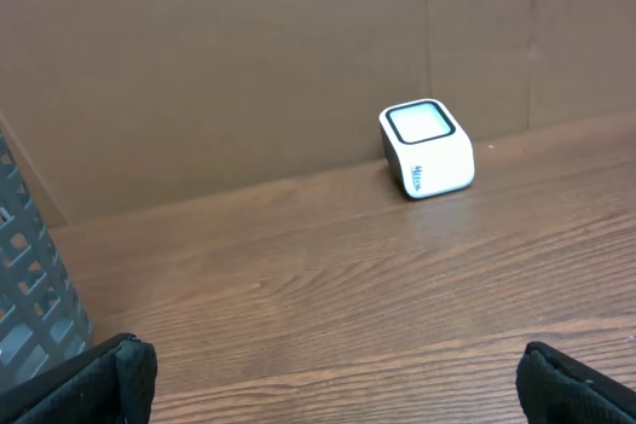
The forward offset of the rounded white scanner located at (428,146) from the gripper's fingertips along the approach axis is 0.389 metres.
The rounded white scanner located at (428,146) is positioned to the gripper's right.
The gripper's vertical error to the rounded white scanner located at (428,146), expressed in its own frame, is 0.058 metres down.
